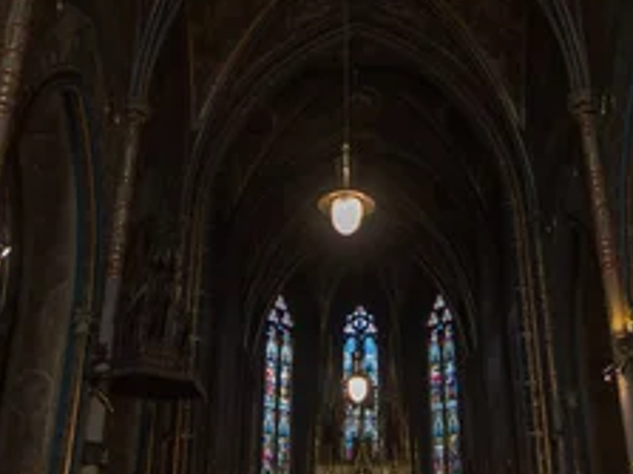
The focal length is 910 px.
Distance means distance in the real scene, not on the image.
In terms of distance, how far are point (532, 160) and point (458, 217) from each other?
802 centimetres

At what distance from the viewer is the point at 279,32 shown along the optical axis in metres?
18.5

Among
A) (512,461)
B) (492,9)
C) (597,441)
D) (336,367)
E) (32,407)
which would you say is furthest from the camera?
(336,367)

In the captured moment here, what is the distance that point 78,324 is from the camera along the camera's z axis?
1287 centimetres

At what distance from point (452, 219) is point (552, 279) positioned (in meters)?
9.65

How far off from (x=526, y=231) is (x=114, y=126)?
26.3 ft

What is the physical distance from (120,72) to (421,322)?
19.4 metres

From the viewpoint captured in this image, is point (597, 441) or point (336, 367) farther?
point (336, 367)

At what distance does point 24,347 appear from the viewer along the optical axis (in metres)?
12.7

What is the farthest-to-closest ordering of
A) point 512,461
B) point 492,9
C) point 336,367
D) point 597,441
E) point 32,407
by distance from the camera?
point 336,367 → point 512,461 → point 492,9 → point 597,441 → point 32,407

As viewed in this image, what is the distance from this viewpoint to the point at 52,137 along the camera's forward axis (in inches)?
494

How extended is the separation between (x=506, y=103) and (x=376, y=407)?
1193 centimetres

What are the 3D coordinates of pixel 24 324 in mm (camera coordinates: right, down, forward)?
(-3940, 1159, 12803)

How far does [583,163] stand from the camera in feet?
46.1

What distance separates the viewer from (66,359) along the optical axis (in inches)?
499

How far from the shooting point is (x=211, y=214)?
67.0ft

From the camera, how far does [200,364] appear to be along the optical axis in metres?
19.8

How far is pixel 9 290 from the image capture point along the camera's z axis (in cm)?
1298

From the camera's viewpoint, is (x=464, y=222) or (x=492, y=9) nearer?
(x=492, y=9)

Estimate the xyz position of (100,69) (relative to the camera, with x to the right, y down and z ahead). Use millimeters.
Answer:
(-3048, -2408, 13023)

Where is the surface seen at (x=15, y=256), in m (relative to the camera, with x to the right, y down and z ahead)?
(-4.16, 0.24, 13.04)

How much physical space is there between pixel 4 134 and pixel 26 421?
468cm

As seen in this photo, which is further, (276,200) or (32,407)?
(276,200)
